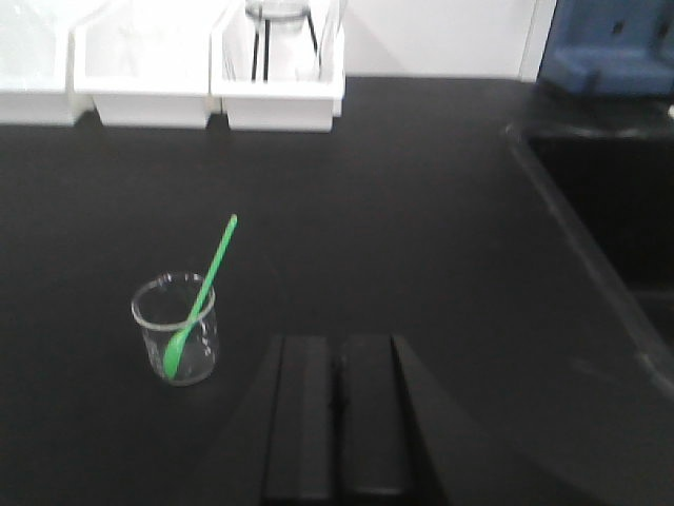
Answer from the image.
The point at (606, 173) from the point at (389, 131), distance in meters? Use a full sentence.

The 3D distance between the point at (606, 173) and the point at (389, 131) comes to 0.296 m.

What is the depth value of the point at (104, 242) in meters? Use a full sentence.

The point at (104, 242) sits 0.464 m from the camera.

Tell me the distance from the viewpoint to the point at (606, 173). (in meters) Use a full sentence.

The depth at the point at (606, 173) is 0.693 m.

